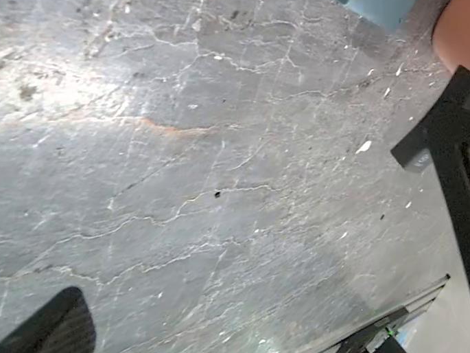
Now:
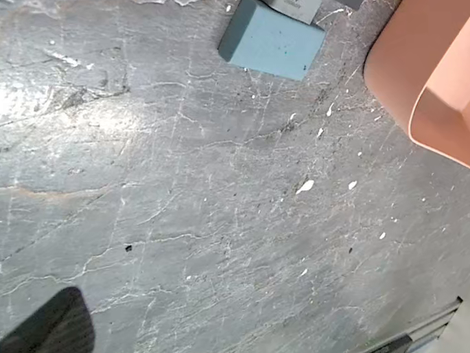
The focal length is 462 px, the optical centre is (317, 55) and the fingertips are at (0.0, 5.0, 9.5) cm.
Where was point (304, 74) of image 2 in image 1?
[395, 27]
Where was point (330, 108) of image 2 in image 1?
[400, 68]
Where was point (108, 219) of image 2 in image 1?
[207, 161]
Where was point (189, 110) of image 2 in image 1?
[294, 54]
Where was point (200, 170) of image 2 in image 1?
[289, 119]
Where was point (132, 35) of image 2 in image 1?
out of view
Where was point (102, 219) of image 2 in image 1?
[203, 161]
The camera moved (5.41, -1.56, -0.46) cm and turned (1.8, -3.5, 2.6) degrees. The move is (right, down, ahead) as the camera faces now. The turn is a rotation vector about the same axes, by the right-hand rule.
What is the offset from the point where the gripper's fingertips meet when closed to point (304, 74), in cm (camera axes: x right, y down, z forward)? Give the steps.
In image 1: (395, 27)
Lens distortion: small
With the camera's turn undone = (395, 27) rotated by (-1.8, 3.5, -2.6) degrees = (423, 37)
Shift in x = 423 - 304 = 119 px
Pixels from centre = 423 - 317 = 106 px
Depth = (focal length × move right - pixels from centre × move ahead) / shift = (462 × 5.41 - 106 × (-0.46)) / 119 = (2499.42 - (-48.76)) / 119 = 2548.18 / 119 = 21.4 cm
Right of the camera = (x - centre x) × depth / focal length = (304 - 317) × 21.4 / 462 = -0.6 cm
Down from the camera = (y - centre y) × depth / focal length = (74 - 55) × 21.4 / 462 = 0.9 cm
From the fingertips = (right, down, depth) - fingertips = (-0.6, 0.9, 21.4) - (0.0, 5.0, 9.5) = (-0.6, -4.1, 11.9) cm
Between the fingers? no
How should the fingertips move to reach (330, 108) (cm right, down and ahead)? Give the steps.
In image 1: (400, 68)
Lens distortion: small
With the camera's turn undone = (400, 68) rotated by (-1.8, 3.5, -2.6) degrees = (430, 78)
Shift in x = 430 - 330 = 100 px
Pixels from centre = 430 - 317 = 113 px
Depth = (focal length × move right - pixels from centre × move ahead) / shift = (462 × 5.41 - 113 × (-0.46)) / 100 = (2499.42 - (-51.98)) / 100 = 2551.4 / 100 = 25.5 cm
Right of the camera = (x - centre x) × depth / focal length = (330 - 317) × 25.5 / 462 = 0.7 cm
Down from the camera = (y - centre y) × depth / focal length = (108 - 55) × 25.5 / 462 = 2.9 cm
From the fingertips = (right, down, depth) - fingertips = (0.7, 2.9, 25.5) - (0.0, 5.0, 9.5) = (0.7, -2.1, 16.0) cm
Between the fingers? no
